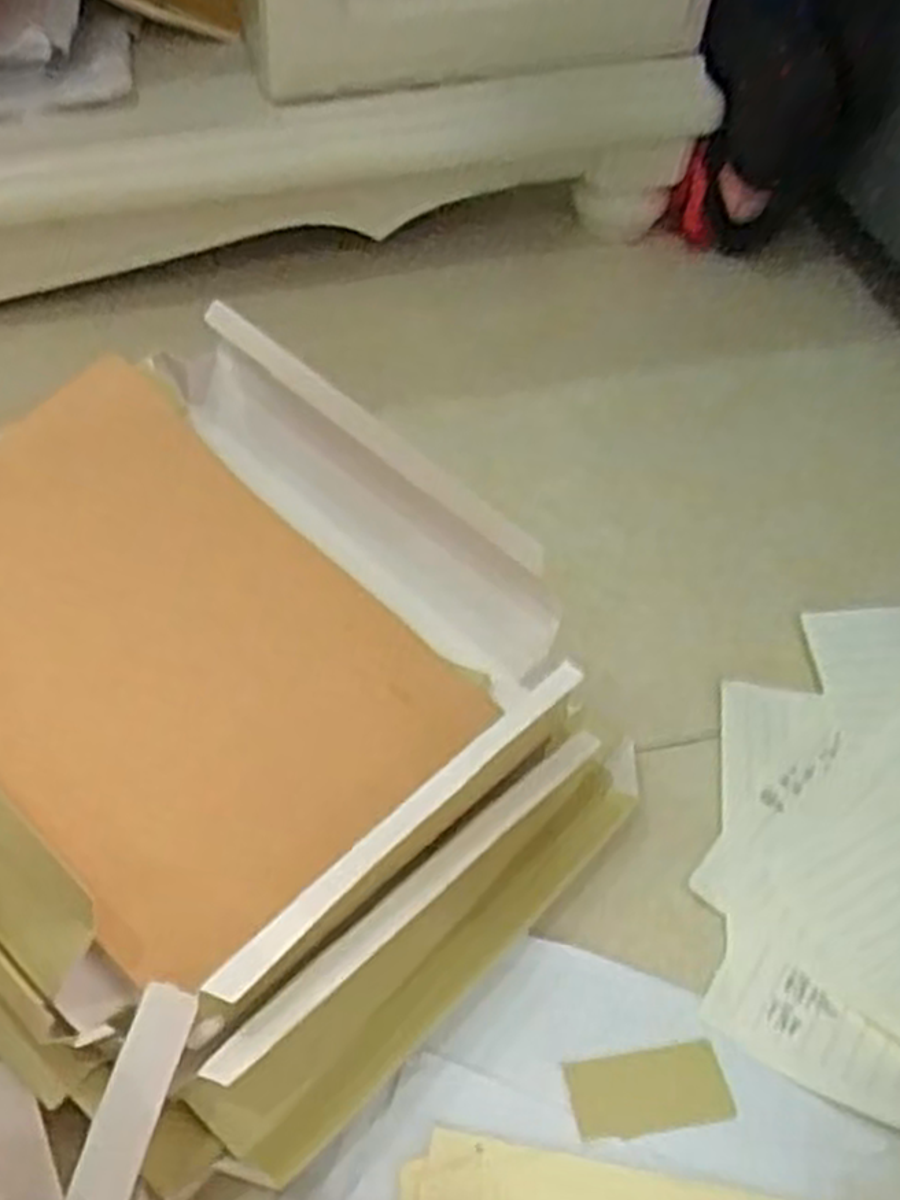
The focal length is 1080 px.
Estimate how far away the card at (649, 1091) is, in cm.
43.2
